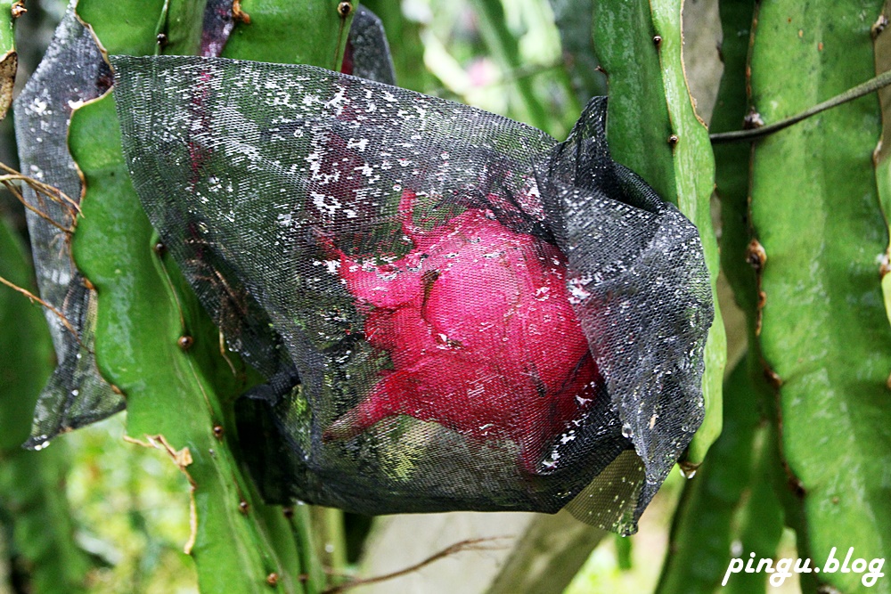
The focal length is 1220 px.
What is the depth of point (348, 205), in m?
0.466
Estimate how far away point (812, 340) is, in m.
0.569
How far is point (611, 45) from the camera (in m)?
0.494
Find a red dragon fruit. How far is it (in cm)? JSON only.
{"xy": [470, 335], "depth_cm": 46.2}
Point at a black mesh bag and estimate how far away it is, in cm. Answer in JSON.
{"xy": [424, 288], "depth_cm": 46.4}
